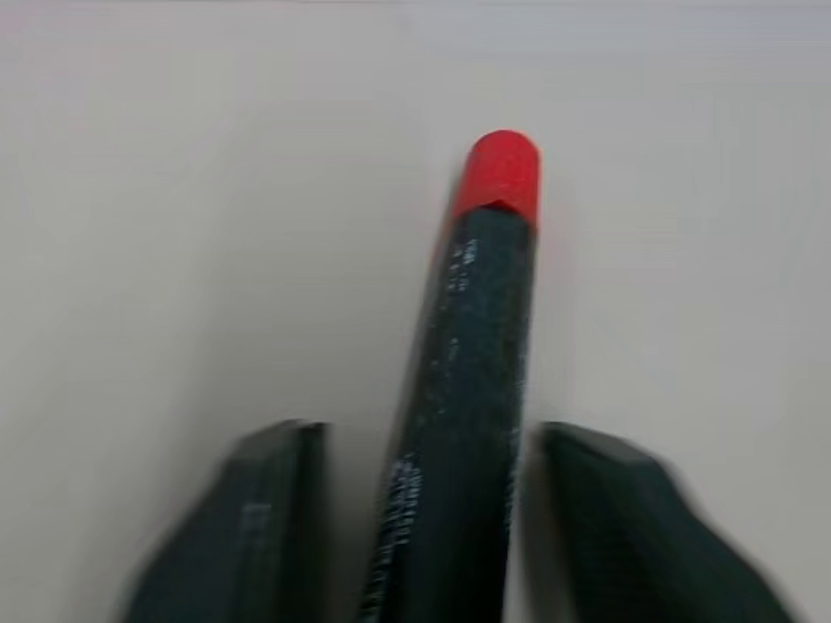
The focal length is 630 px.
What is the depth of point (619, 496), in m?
0.071
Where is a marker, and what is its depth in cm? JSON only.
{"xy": [455, 458], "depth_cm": 8.4}
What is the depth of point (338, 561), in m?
0.092
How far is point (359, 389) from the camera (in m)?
0.107
